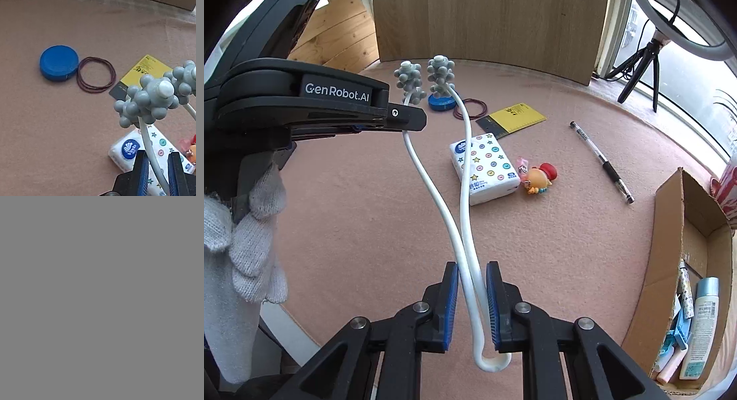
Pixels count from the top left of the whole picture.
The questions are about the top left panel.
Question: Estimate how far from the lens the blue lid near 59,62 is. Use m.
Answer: approximately 0.250 m

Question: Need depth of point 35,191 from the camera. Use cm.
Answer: approximately 18.5 cm

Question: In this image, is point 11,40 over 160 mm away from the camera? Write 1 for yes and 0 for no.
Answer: 1

